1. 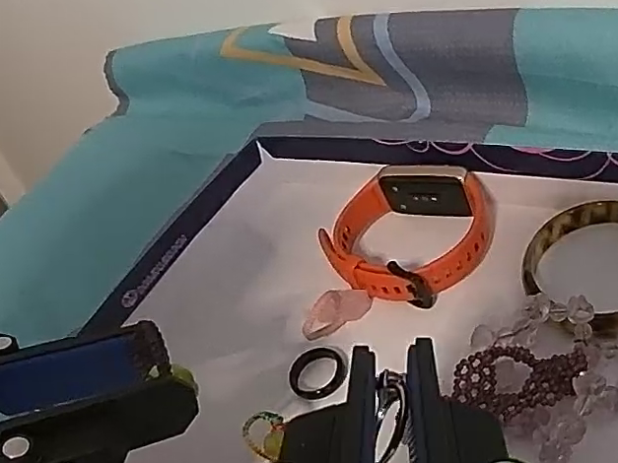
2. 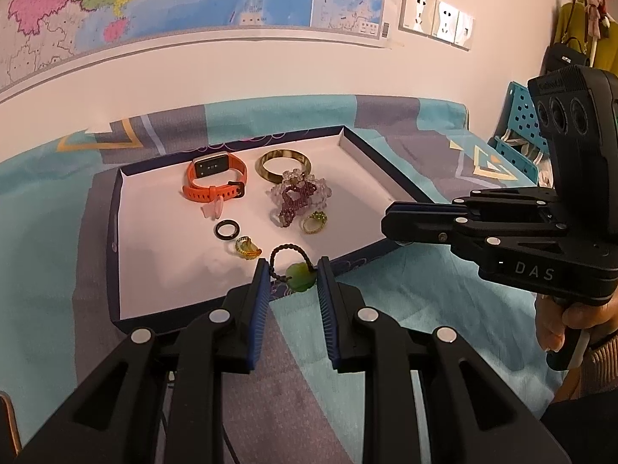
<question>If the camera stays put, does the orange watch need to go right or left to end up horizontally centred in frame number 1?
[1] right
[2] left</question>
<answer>2</answer>
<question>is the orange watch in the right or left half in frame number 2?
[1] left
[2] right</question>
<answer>1</answer>
